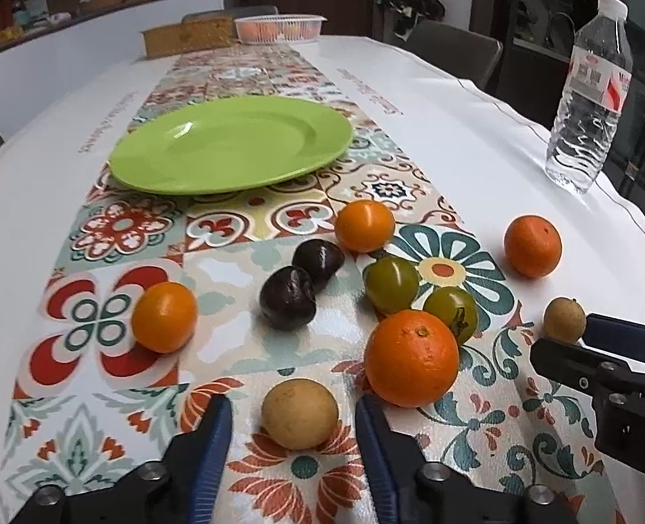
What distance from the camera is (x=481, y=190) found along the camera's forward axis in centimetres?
28.8

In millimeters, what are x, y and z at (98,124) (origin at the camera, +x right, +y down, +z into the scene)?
(-312, -210, 424)

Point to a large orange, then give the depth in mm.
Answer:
(411, 357), 127 mm

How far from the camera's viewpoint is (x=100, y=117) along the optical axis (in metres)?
0.448

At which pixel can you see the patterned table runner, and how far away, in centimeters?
(238, 241), 22.0 centimeters

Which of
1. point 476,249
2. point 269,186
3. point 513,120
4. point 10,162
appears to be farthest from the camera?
point 513,120

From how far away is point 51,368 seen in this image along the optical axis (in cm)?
14.4

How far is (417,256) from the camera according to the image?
0.710ft

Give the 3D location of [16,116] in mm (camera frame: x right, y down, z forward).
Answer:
(-1176, -640, 979)

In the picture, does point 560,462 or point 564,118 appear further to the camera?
point 564,118

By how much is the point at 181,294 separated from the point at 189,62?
79.7 cm

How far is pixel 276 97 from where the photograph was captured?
0.379m

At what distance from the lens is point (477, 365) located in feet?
0.523

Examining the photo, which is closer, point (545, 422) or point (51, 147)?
point (545, 422)

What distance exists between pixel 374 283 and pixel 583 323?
0.119 metres

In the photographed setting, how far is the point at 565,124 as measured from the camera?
29.0 centimetres

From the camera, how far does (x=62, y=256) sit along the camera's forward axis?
209 millimetres

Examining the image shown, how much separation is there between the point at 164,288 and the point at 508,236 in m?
0.198

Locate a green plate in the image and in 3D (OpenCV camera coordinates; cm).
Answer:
(232,144), at (-8.0, -11.0, 31.7)

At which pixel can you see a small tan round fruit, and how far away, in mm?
(300,413), 118 mm

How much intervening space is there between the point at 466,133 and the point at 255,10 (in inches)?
43.92
